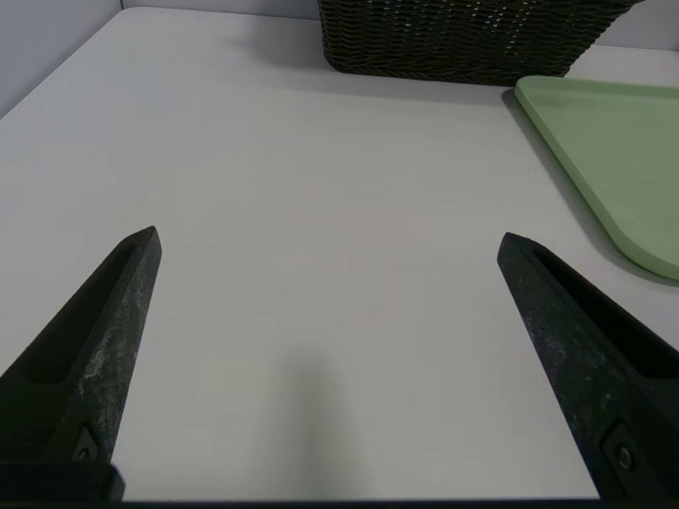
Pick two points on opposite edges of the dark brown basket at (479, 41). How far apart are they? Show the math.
Real size: about 24.0 cm
Opposite edges: (323, 42), (593, 42)
Size in the image = 593 - 323 = 270 px
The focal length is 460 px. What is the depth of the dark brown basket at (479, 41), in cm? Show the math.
Distance from the camera = focal length * real size / size in the image = 460 * 24.0 / 270 = 40.9 cm
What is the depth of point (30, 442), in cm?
6.3
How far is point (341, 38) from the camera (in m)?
0.418
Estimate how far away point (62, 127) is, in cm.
34.4
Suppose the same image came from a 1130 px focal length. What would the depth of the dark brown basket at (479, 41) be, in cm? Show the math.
Distance from the camera = focal length * real size / size in the image = 1130 * 24.0 / 270 = 100.4 cm
